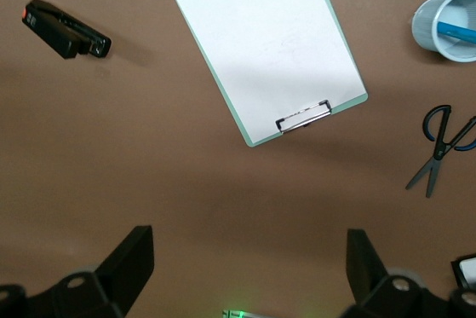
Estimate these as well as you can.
Q1. Please tell me the depth of the blue marker at (475, 37) as seen from the camera. Use mm. Number only.
A1. 406

Q2. Where does the blue marker at (475, 37) lie vertically with respect to the gripper's line of approach, according to the wrist camera (mm)? Number only. Positive means up.
A2. +129

Q3. The blue marker at (475, 37) sits on which side of the fingers, left or right?
A3. right

